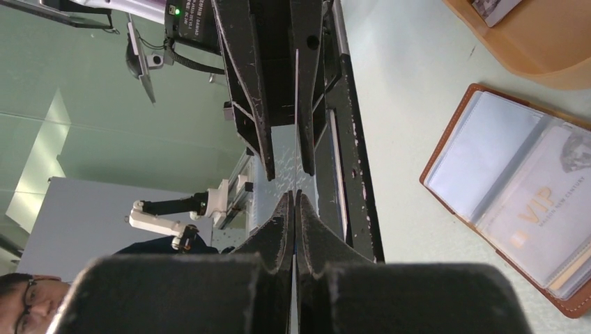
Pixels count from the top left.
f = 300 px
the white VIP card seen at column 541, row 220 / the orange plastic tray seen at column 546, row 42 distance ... 127 millimetres.
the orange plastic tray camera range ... 212 millimetres.
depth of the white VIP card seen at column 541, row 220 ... 191 millimetres.
